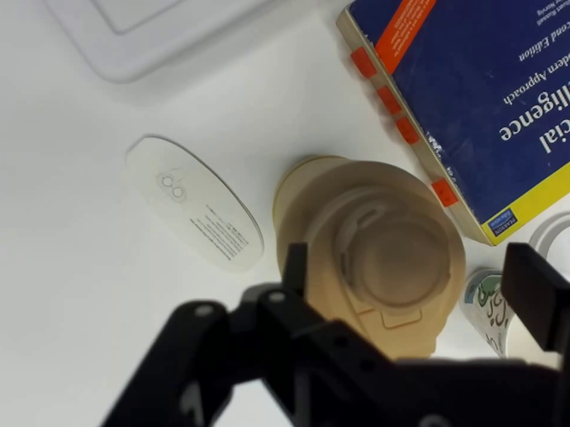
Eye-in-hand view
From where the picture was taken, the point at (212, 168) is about 40 centimeters away.
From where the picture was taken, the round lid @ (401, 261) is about 15 centimeters away.
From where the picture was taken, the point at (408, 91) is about 36 centimeters away.
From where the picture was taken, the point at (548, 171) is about 37 centimeters away.
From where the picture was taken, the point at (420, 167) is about 41 centimeters away.
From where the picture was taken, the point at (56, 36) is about 38 centimeters away.
